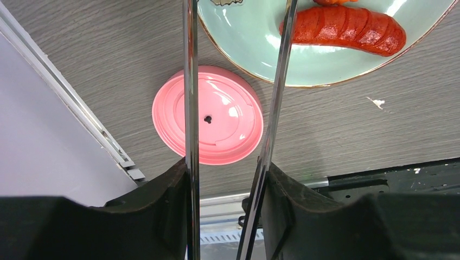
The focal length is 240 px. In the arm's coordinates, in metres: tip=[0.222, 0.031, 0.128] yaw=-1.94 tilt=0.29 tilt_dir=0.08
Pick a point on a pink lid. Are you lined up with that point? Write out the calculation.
Pink lid: pixel (230, 123)
Where the gripper would land: (241, 90)
Gap right in the image ≈ -0.012 m
Gap up in the image ≈ -0.046 m
Image right, in the arm's axes = (cos(yaw), sin(yaw)) = (cos(-1.94), sin(-1.94)) = (-0.361, -0.933)
Image up, in the arm's axes = (-sin(yaw), cos(yaw)) = (0.933, -0.361)
Move = gap right * image right + gap up * image up = -0.012 * (-0.361, -0.933) + (-0.046) * (0.933, -0.361) = (-0.039, 0.028) m
Target = tip + move = (0.222, 0.031) + (-0.039, 0.028) = (0.183, 0.059) m
Distance to move = sqrt((-0.039)^2 + 0.028^2) = 0.048 m
Lined up (within 0.02 m)? 0.048 >= 0.02, so no
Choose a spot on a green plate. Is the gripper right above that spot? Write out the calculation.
Green plate: pixel (240, 21)
Where the gripper would land: (241, 90)
Gap right in the image ≈ -0.002 m
Gap up in the image ≈ 0.064 m
Image right, in the arm's axes = (cos(yaw), sin(yaw)) = (cos(-1.94), sin(-1.94)) = (-0.361, -0.933)
Image up, in the arm's axes = (-sin(yaw), cos(yaw)) = (0.933, -0.361)
Move = gap right * image right + gap up * image up = -0.002 * (-0.361, -0.933) + 0.064 * (0.933, -0.361) = (0.060, -0.021) m
Target = tip + move = (0.222, 0.031) + (0.060, -0.021) = (0.282, 0.010) m
Distance to move = sqrt(0.060^2 + (-0.021)^2) = 0.064 m
Lined up (within 0.02 m)? 0.064 >= 0.02, so no
